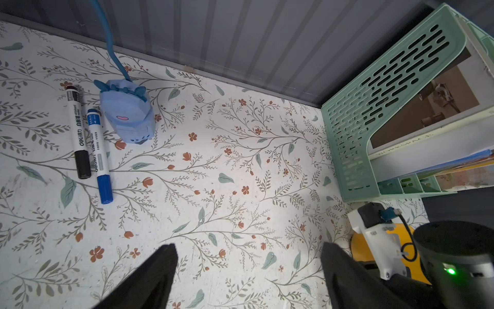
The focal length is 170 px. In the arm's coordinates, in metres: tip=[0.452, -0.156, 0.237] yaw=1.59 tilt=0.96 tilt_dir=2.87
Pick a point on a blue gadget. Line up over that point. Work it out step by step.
Blue gadget: at (125, 105)
Spot straight below the gripper: (197, 244)
Offset right in the picture ≈ -0.117 m
Offset up in the picture ≈ 0.150 m
Picture right, in the arm's axes = (cos(yaw), sin(yaw)) = (cos(1.59), sin(1.59)) = (-0.019, 1.000)
Picture up, in the arm's axes = (-sin(yaw), cos(yaw)) = (-1.000, -0.019)
Move = offset right × picture right + offset up × picture up = -0.117 × (-0.019, 1.000) + 0.150 × (-1.000, -0.019) = (-0.148, -0.120) m
Target = tip + move = (0.452, -0.156) + (-0.148, -0.120) = (0.304, -0.276) m
Length of the move = √((-0.148)² + (-0.120)²) = 0.191 m
Lined up already (within 0.02 m)? 0.191 ≥ 0.02, so no
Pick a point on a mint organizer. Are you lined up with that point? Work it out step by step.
Mint organizer: at (379, 91)
Spot straight below the gripper: (197, 244)
Offset right in the picture ≈ 0.314 m
Offset up in the picture ≈ 0.260 m
Picture right, in the arm's axes = (cos(yaw), sin(yaw)) = (cos(1.59), sin(1.59)) = (-0.019, 1.000)
Picture up, in the arm's axes = (-sin(yaw), cos(yaw)) = (-1.000, -0.019)
Move = offset right × picture right + offset up × picture up = 0.314 × (-0.019, 1.000) + 0.260 × (-1.000, -0.019) = (-0.266, 0.309) m
Target = tip + move = (0.452, -0.156) + (-0.266, 0.309) = (0.186, 0.153) m
Length of the move = √((-0.266)² + 0.309²) = 0.408 m
Lined up (within 0.02 m)? 0.408 ≥ 0.02, so no
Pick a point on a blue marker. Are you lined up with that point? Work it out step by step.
Blue marker: at (93, 114)
Spot straight below the gripper: (197, 244)
Offset right in the picture ≈ -0.180 m
Offset up in the picture ≈ 0.172 m
Picture right, in the arm's axes = (cos(yaw), sin(yaw)) = (cos(1.59), sin(1.59)) = (-0.019, 1.000)
Picture up, in the arm's axes = (-sin(yaw), cos(yaw)) = (-1.000, -0.019)
Move = offset right × picture right + offset up × picture up = -0.180 × (-0.019, 1.000) + 0.172 × (-1.000, -0.019) = (-0.169, -0.183) m
Target = tip + move = (0.452, -0.156) + (-0.169, -0.183) = (0.283, -0.339) m
Length of the move = √((-0.169)² + (-0.183)²) = 0.249 m
Lined up (within 0.02 m)? 0.249 ≥ 0.02, so no
